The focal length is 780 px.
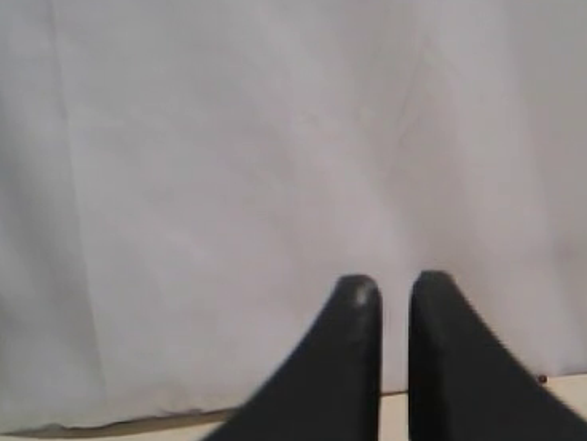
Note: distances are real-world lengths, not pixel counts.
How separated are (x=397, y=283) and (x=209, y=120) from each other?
0.224 m

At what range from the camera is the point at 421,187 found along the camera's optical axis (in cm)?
68.5

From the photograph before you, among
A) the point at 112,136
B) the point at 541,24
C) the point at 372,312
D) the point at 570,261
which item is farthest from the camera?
the point at 112,136

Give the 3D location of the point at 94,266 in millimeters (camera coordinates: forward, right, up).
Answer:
(760, -182, -41)

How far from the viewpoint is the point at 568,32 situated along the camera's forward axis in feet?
2.060

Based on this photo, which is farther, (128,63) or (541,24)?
(128,63)

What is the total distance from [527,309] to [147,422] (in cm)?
37.9

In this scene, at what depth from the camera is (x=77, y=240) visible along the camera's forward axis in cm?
75.9

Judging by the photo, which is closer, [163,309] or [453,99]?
[453,99]

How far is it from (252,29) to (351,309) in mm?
607

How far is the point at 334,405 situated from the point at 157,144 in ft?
2.174

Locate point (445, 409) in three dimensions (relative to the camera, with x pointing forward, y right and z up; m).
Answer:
(0.081, 0.016, -0.019)

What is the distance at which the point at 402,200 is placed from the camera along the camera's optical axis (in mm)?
691

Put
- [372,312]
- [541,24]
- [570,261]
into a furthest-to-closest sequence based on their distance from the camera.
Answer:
[570,261], [541,24], [372,312]

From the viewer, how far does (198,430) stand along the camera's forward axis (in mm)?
759

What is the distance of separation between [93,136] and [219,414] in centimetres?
28.6

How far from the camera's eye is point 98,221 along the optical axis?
0.751 m

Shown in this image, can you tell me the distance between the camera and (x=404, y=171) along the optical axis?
2.245 feet

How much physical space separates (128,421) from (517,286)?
15.31 inches

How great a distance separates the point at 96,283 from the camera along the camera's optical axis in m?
0.763

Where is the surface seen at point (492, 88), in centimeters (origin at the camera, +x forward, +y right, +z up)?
(65.1, 16.8, 11.1)

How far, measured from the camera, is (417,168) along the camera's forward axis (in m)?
0.681
